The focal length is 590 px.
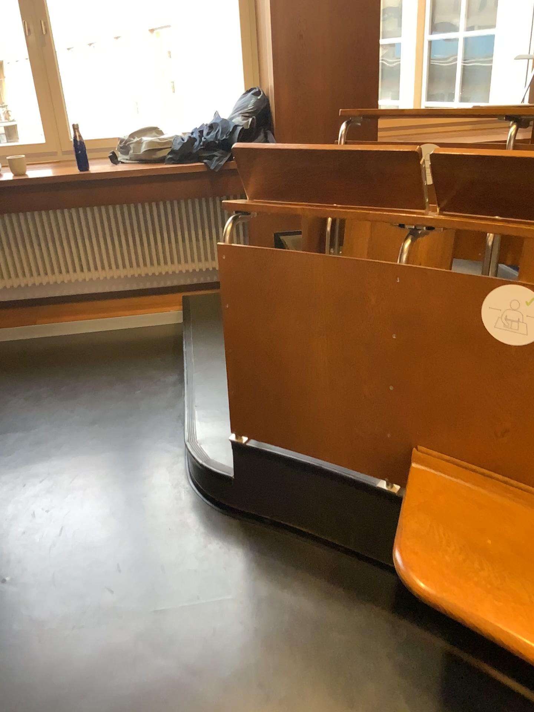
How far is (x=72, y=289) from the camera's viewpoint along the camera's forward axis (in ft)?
13.0

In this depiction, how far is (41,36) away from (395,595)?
3659 millimetres

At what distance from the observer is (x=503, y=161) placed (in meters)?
1.29

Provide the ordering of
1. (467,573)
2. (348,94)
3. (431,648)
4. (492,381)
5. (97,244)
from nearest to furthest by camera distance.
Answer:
(467,573), (492,381), (431,648), (348,94), (97,244)

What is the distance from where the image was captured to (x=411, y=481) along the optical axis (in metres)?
1.52

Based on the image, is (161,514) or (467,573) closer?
(467,573)

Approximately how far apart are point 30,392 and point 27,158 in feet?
5.30

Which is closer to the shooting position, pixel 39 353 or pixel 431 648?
pixel 431 648

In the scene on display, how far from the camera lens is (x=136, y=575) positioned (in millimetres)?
1896

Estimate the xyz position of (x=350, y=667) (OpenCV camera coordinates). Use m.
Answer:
(0.22, 0.85, 1.57)

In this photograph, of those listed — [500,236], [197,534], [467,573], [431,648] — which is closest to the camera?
[467,573]

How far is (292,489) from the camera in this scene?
6.31ft

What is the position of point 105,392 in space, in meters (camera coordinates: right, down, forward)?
(-0.82, 0.22, 3.02)

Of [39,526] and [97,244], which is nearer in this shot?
[39,526]

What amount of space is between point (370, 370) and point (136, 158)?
8.67 ft

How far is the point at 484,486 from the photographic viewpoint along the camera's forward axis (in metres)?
1.44

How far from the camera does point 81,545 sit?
2.03 m

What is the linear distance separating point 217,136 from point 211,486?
2194 mm

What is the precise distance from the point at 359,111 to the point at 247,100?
65 centimetres

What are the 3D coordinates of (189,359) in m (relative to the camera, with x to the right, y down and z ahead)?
(-0.38, 0.05, 2.90)

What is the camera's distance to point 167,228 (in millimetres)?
3887

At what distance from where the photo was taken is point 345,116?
11.1ft

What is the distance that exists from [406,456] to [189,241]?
2697 millimetres
